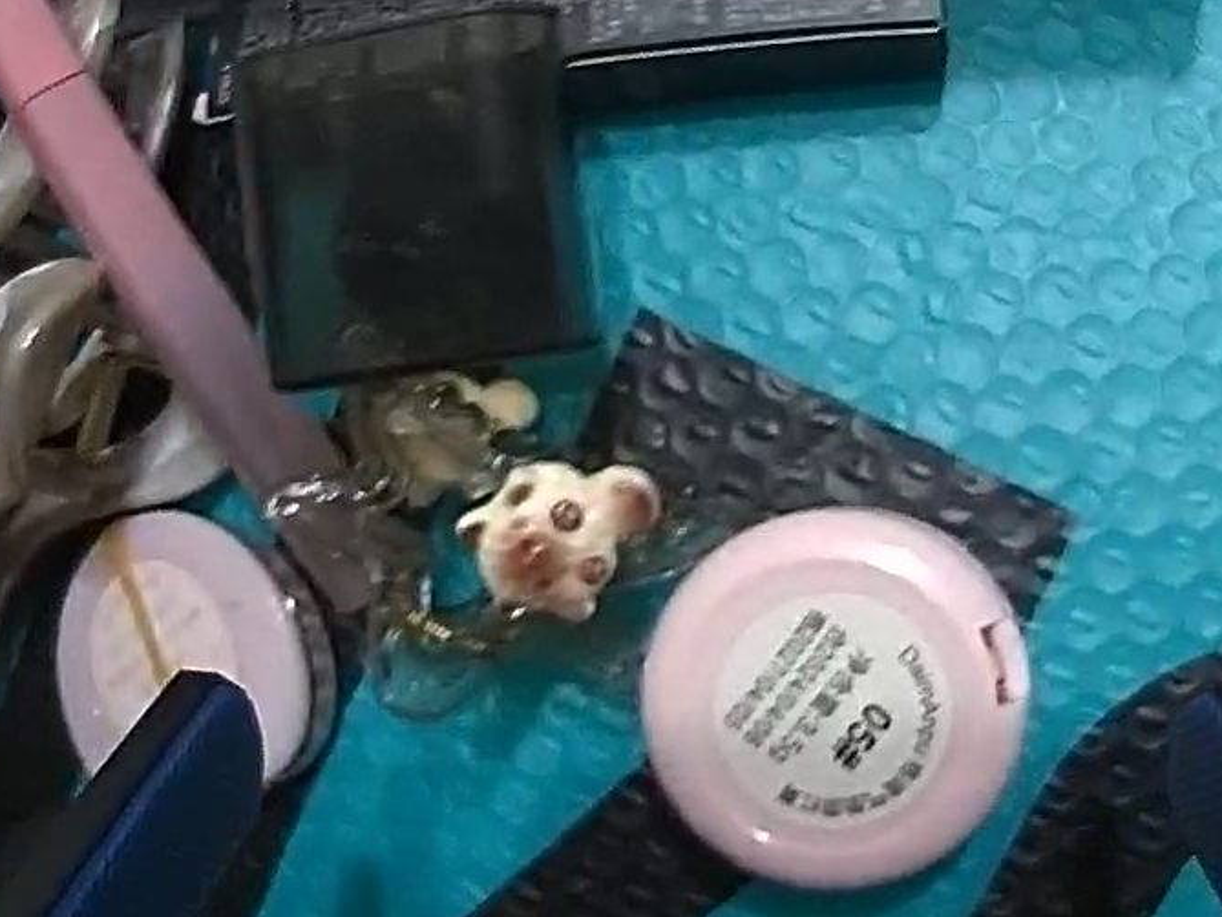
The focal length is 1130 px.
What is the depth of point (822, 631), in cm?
13.2
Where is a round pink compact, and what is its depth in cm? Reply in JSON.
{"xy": [832, 706], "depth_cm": 13.0}
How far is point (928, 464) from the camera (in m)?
0.15
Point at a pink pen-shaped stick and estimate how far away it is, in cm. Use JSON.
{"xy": [136, 221], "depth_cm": 14.8}
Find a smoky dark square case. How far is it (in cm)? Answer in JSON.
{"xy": [408, 201], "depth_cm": 13.3}
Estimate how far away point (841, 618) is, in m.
0.13
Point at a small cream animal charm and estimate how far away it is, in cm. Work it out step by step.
Pixel: (554, 539)
Edge pixels: (498, 607), (593, 471)
Size in pixels = sqrt((593 - 498)^2 + (607 - 471)^2) = 166 px
Real size: about 2.0 cm
Depth = focal length * real size / size in pixels = 1130 * 2.0 / 166 = 13.6 cm
